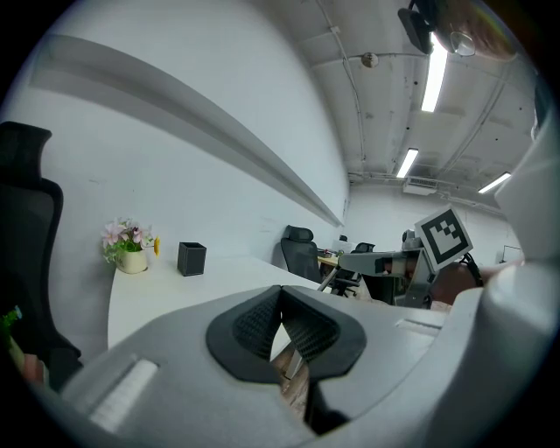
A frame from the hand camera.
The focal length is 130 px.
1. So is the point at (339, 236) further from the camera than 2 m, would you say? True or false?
True
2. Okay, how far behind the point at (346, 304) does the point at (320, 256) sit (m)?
Looks like 1.62 m.
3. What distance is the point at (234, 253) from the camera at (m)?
The point at (234, 253) sits about 0.84 m away.
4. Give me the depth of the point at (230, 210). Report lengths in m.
0.77 m from the camera.
